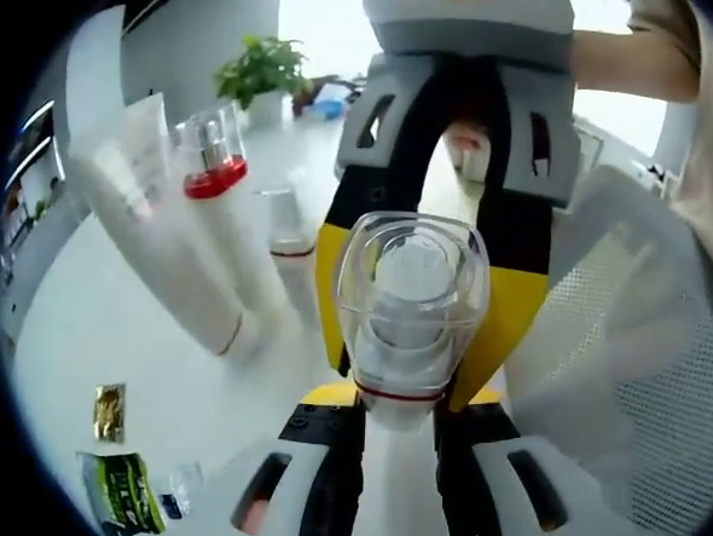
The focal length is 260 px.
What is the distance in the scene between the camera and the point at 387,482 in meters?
0.12

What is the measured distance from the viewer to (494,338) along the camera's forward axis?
0.06 meters

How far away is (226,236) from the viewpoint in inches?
5.60

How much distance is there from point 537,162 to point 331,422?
0.10 m

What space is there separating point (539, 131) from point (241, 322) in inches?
7.77

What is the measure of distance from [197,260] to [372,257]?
0.11 meters

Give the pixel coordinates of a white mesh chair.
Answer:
(655, 373)

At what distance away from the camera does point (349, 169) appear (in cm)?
8.1

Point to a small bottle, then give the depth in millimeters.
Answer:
(289, 234), 132 millimeters

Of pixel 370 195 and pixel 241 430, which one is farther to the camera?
pixel 241 430

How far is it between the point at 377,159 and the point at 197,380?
208mm

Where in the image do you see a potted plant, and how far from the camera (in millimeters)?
(262, 70), 623 millimeters

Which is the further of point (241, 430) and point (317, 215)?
point (317, 215)

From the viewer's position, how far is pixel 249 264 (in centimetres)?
16.5

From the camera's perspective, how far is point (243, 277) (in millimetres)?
167

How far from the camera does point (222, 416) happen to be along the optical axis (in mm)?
147

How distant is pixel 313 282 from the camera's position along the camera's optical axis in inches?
6.03

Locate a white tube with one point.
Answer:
(160, 234)

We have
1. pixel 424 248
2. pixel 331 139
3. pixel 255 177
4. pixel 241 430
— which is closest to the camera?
pixel 424 248

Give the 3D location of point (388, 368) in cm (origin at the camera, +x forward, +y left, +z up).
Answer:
(6.2, -0.8, -2.6)

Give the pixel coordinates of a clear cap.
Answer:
(410, 290)

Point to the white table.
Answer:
(87, 336)

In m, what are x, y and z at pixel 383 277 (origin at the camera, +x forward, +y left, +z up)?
(0.055, -0.006, -0.002)
